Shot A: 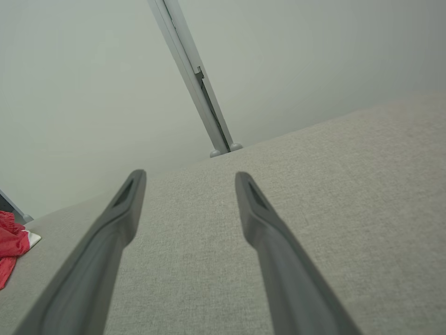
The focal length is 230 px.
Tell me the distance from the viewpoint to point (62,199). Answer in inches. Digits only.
34.4

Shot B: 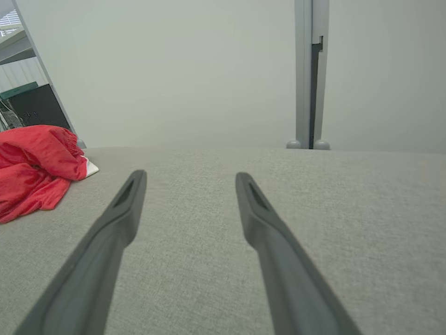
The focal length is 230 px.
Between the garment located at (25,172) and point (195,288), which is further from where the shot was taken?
garment located at (25,172)

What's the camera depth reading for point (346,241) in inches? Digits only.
8.4

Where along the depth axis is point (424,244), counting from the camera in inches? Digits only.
8.0

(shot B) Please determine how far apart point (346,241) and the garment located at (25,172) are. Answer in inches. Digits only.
17.6

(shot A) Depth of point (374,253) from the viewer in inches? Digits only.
7.6

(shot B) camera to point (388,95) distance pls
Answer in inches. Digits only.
21.1

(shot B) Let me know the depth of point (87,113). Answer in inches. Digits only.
35.3

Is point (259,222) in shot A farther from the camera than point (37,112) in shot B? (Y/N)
N

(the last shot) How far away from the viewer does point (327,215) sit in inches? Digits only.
9.6

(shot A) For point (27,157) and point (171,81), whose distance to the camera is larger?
point (27,157)

